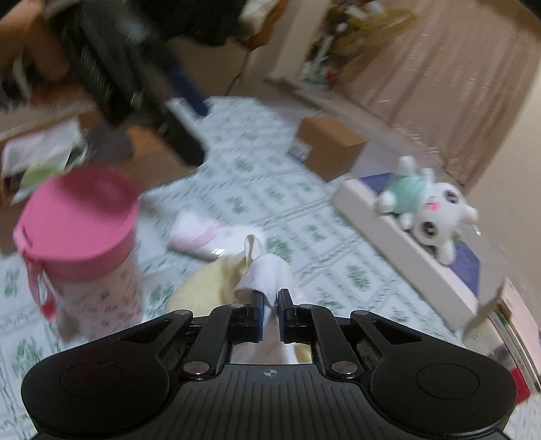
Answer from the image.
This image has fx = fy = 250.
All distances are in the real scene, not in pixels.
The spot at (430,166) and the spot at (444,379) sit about 1.77 metres from each other.
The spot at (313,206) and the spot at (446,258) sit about 0.27 metres from each other.
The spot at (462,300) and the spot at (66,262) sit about 0.51 metres from each other.
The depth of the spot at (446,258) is 0.37 metres.
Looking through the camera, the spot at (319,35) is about 1.47 metres away.
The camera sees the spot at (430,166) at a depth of 1.40 metres.
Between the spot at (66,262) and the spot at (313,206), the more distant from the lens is the spot at (313,206).
